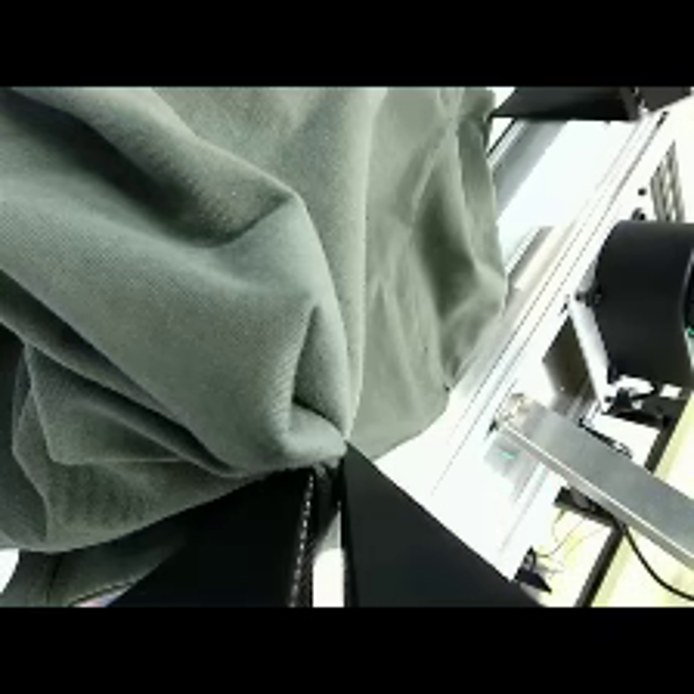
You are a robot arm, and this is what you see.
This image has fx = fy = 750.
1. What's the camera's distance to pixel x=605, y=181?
That's 622 millimeters.
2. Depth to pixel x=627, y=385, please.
That's 688 millimeters.
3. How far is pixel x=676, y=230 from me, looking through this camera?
Roughly 575 millimeters.
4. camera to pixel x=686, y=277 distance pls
Pixel x=686, y=277 sits about 550 millimeters away.
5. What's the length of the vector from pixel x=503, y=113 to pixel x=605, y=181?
I get 166 millimeters.
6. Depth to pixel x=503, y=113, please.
The depth is 503 millimeters.
